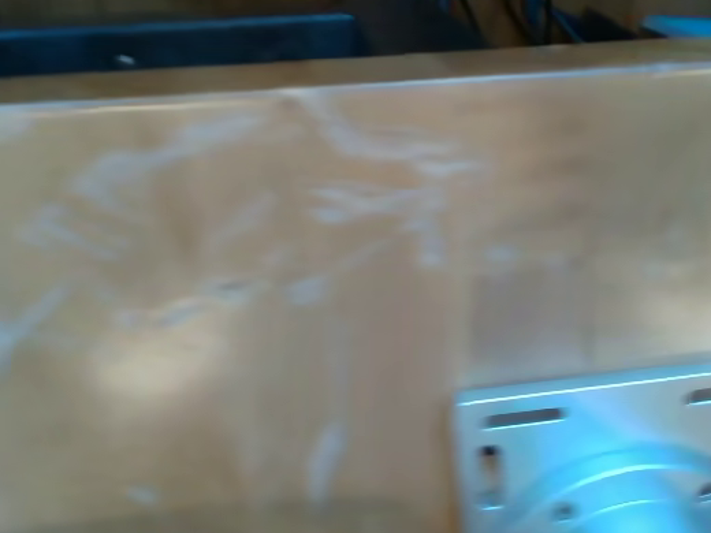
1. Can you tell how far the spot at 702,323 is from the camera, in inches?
about 12.9 inches
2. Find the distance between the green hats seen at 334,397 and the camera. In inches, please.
The camera can't see the green hats from here.
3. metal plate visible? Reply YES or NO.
YES
